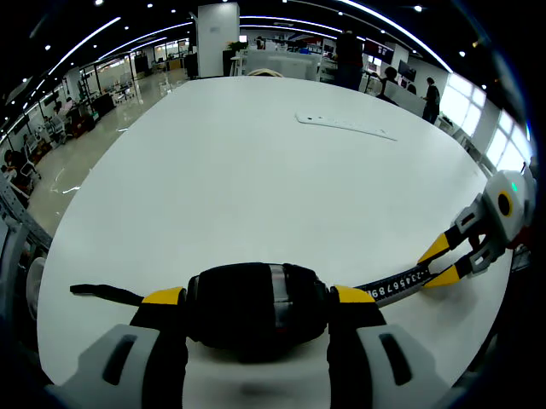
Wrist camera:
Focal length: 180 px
Please compare pixel (193, 344) and pixel (130, 204) and say which is nearer to the camera. Answer: Pixel (193, 344), by the look of it.
Please compare pixel (122, 283) and pixel (312, 187) and say which is nearer to the camera. Answer: Pixel (122, 283), by the look of it.
Please compare pixel (174, 178) and pixel (303, 126) and say which is nearer to the camera. Answer: Pixel (174, 178), by the look of it.
Looking at this photo, what's the depth of pixel (312, 123)? Round it. Answer: 36 cm from the camera.
In the actual world, pixel (193, 344) is how far from pixel (130, 204)? Round it. Answer: ~19 cm
